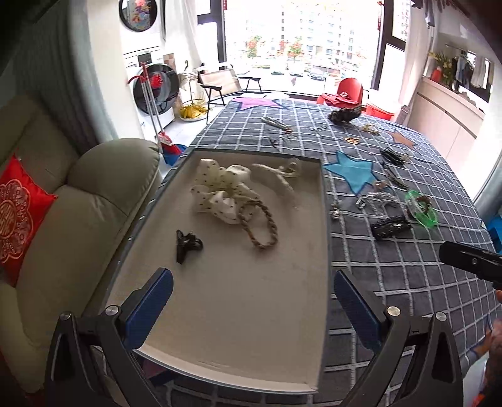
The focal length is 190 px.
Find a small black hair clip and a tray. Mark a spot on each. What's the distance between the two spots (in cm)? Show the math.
Small black hair clip: at (187, 242), depth ≈ 20.7 cm
Tray: at (243, 318), depth ≈ 16.8 cm
Offset in the image plane ≈ 9.4 cm
Depth offset = 20.7 - 16.8 = 3.9 cm
Distance = √(offset in the image plane² + depth offset²) = √(9.4² + 3.9²) = 10.2 cm
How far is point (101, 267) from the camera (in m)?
0.382
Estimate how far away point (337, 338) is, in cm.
15.0
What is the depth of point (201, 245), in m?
0.217
